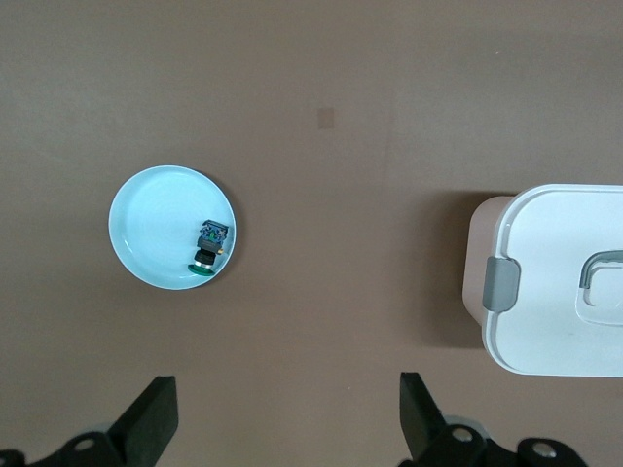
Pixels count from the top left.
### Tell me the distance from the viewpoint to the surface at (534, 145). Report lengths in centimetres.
57 cm, roughly.

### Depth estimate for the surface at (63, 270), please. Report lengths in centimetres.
58 cm or so.

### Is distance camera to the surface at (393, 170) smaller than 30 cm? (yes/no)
no

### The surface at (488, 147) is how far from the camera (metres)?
Looks like 0.56 m.

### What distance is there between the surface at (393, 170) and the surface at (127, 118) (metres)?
approx 0.40 m

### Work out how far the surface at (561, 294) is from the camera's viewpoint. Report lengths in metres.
Around 0.44 m.

